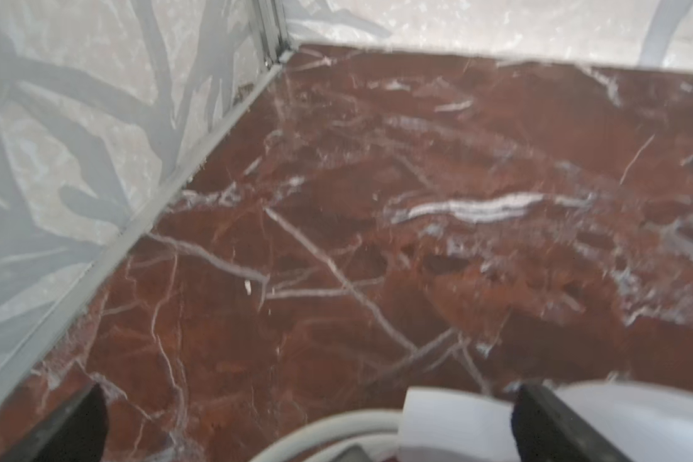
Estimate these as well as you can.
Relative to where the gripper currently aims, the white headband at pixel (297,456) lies 0.00 meters left and 0.11 meters down.
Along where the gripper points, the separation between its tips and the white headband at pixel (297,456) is 0.06 meters.
